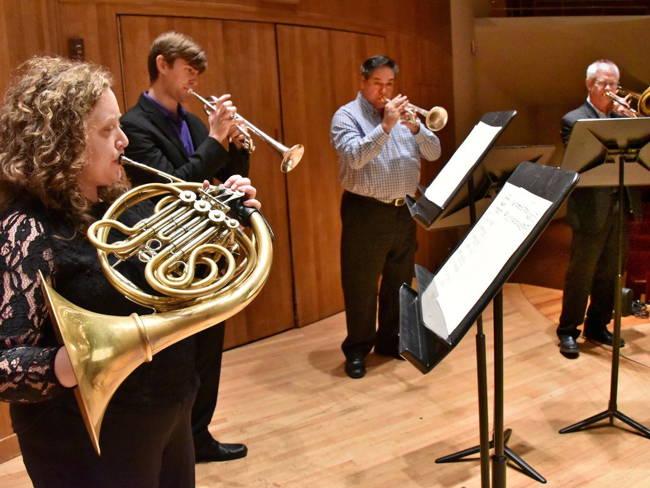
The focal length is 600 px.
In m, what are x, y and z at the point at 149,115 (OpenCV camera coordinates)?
(-0.67, -0.50, 2.32)

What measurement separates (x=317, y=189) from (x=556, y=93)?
365 cm

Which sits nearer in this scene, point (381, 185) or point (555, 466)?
point (555, 466)

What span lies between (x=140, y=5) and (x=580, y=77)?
4.95 meters

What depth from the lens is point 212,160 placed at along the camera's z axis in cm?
227

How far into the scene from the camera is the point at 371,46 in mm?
4608

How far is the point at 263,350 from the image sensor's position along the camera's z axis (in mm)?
3864

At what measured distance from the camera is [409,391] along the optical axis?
10.3 ft

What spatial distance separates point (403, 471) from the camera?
2.43 metres

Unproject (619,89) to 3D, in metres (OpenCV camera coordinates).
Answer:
(1.74, -0.91, 3.53)

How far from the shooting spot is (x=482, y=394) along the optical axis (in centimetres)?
182

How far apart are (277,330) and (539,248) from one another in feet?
9.03

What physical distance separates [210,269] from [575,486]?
5.66 ft

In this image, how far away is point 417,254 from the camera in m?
5.46

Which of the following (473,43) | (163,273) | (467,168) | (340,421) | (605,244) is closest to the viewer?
(163,273)

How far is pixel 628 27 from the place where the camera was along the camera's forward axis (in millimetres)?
5994

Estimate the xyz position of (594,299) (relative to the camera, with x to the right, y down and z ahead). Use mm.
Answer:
(1669, 344, 3702)

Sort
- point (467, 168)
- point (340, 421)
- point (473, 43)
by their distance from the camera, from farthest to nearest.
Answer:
point (473, 43)
point (340, 421)
point (467, 168)

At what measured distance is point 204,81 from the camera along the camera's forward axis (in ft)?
11.8

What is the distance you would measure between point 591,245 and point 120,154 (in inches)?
115

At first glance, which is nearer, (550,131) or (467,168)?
(467,168)

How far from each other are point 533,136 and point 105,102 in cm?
621
